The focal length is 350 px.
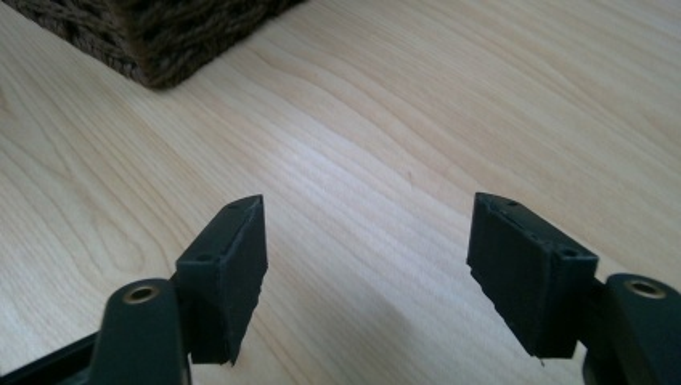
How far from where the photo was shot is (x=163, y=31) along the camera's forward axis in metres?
0.154

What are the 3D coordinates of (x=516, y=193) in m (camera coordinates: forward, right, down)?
(0.167, 0.085, 0.001)

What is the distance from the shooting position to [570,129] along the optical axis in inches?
7.60

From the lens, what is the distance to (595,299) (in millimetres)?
67

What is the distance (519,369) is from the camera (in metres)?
0.128

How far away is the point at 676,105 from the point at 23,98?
35.8 cm

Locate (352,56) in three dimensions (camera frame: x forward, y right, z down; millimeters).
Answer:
(201, 7, -78)

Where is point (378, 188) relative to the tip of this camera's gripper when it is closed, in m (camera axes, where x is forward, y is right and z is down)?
(0.047, 0.009, -0.008)

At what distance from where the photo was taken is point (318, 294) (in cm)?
13.3

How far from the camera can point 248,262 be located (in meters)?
0.079

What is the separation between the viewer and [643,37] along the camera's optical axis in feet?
0.811

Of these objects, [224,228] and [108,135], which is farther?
[108,135]

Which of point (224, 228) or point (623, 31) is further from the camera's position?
point (623, 31)

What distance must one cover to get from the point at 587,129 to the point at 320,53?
0.513 feet

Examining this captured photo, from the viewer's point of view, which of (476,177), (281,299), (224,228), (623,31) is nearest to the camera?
(224,228)

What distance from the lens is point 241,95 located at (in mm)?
177

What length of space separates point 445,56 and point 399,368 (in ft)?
0.574

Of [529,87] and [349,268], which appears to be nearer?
[349,268]

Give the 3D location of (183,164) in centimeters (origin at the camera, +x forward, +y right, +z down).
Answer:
(15.4, -6.9, -1.2)

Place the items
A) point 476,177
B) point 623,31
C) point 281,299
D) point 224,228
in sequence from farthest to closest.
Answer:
point 623,31
point 476,177
point 281,299
point 224,228

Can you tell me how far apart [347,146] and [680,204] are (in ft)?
0.558

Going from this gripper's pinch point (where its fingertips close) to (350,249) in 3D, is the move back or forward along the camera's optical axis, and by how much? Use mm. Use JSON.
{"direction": "forward", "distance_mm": 31}

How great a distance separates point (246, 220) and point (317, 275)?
2.49 inches

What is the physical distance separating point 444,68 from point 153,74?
0.156 m

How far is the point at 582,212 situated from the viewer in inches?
6.53

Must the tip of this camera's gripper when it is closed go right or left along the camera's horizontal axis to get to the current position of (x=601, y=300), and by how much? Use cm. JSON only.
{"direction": "right", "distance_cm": 4.1}

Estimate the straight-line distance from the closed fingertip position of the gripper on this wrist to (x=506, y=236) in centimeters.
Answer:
4.4
